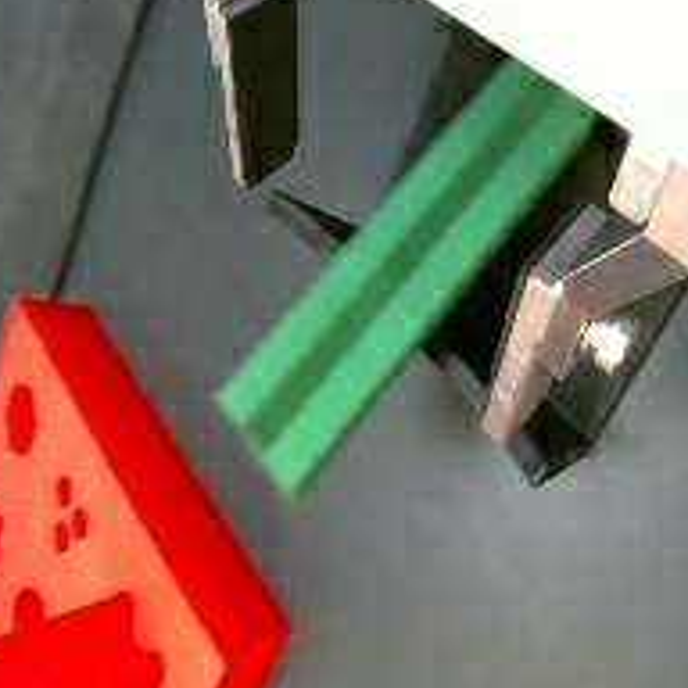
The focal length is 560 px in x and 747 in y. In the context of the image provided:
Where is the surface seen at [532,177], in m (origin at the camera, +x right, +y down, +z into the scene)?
(0.061, -0.040, 0.183)

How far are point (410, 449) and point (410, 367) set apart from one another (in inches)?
1.12

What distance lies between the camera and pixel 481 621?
0.23 m

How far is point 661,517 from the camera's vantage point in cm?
20.2

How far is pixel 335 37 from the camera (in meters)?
0.29

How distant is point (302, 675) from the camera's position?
0.28 meters

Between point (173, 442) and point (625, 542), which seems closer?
point (625, 542)

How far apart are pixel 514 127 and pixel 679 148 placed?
13.0cm

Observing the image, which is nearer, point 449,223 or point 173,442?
point 449,223

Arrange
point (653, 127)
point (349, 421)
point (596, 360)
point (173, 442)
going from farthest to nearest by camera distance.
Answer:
point (173, 442) → point (596, 360) → point (349, 421) → point (653, 127)

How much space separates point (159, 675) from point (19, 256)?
252 mm

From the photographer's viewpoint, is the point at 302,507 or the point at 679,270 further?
the point at 302,507

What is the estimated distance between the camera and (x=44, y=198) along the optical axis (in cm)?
38.5

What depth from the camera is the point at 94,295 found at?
38.9cm

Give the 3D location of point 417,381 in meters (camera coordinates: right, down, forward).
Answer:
(0.033, 0.013, 0.256)

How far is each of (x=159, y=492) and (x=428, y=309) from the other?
195mm

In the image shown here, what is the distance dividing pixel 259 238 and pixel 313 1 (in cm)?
9.6

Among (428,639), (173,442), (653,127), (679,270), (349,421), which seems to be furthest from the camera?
(173,442)

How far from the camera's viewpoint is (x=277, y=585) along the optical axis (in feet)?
0.97

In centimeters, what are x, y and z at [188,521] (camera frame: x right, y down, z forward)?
(-8.5, 7.2, 30.0)

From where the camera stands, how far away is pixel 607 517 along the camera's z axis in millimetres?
211

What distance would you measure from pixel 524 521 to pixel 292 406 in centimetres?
11.8

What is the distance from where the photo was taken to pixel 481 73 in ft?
0.78
